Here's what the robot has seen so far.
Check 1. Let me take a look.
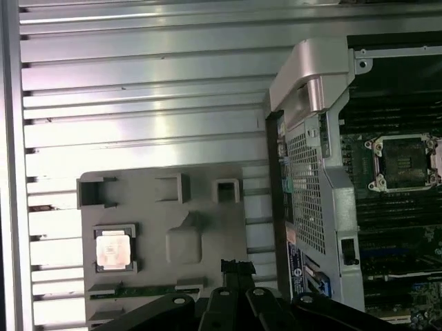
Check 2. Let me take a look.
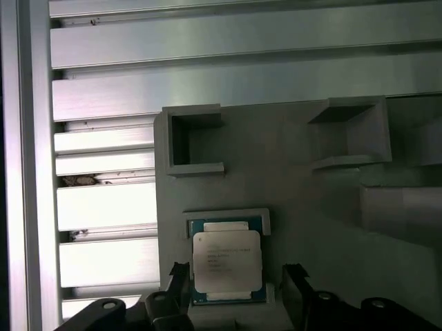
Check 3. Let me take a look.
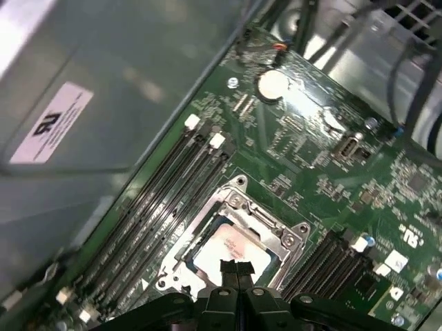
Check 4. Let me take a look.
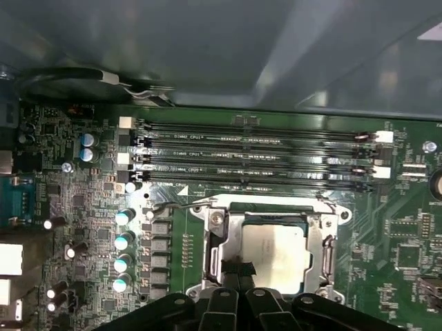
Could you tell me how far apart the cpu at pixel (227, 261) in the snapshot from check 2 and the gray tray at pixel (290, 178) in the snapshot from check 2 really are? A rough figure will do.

70 mm

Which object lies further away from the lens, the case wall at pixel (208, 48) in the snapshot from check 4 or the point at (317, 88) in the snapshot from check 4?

the point at (317, 88) in the snapshot from check 4

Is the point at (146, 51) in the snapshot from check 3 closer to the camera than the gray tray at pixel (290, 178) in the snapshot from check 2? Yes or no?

yes

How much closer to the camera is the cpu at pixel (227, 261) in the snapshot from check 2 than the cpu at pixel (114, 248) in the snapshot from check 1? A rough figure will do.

175 mm

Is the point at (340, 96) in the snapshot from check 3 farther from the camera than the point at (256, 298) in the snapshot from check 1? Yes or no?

yes

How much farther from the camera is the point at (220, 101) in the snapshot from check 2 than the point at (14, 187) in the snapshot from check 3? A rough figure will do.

106 mm

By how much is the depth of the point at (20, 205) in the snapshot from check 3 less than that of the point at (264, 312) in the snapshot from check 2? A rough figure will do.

82 mm

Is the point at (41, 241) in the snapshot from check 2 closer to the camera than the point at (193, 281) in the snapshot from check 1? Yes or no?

yes

